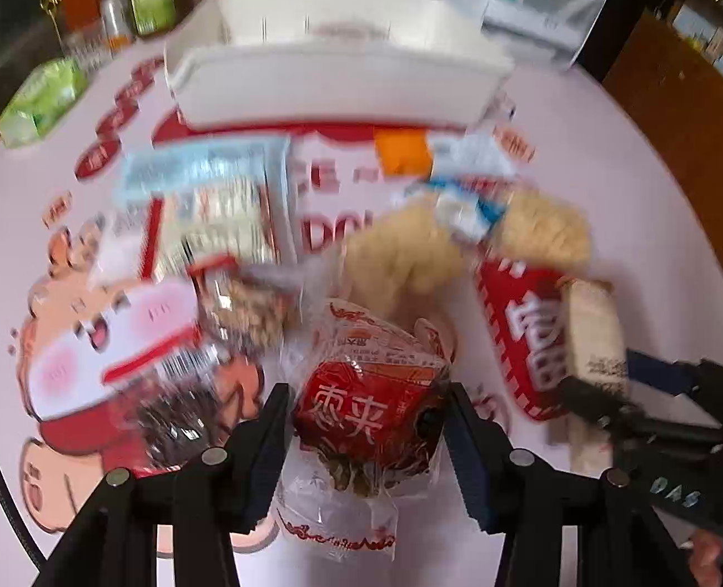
depth check: point x=204, y=142 vs point x=368, y=110, which is farther
Point x=368, y=110.

Range to point x=614, y=358? No need to be exact. Say it as you would aloud.
Sixteen centimetres.

Is it the case that point x=190, y=41 lies farther from the camera than point x=78, y=252? Yes or no?
Yes.

